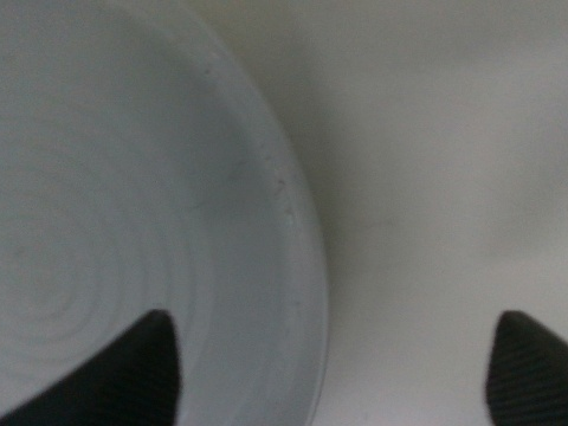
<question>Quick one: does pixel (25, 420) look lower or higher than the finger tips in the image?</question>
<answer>lower</answer>
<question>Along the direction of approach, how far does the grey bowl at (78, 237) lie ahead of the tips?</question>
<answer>1.8 inches</answer>
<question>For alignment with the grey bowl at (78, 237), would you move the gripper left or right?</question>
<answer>left</answer>
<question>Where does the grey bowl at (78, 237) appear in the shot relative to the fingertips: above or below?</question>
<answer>above</answer>
